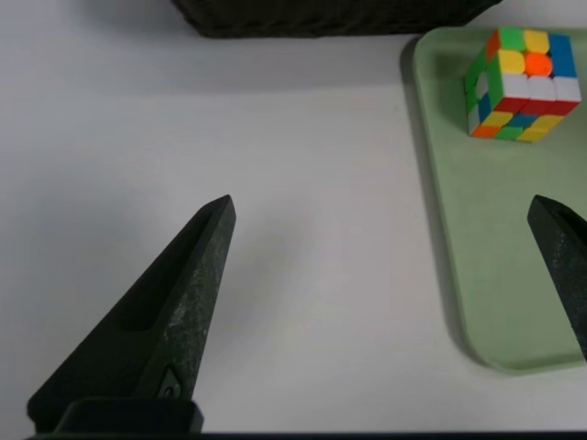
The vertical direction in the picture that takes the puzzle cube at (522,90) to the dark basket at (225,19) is up.
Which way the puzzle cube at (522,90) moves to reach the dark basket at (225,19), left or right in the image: left.
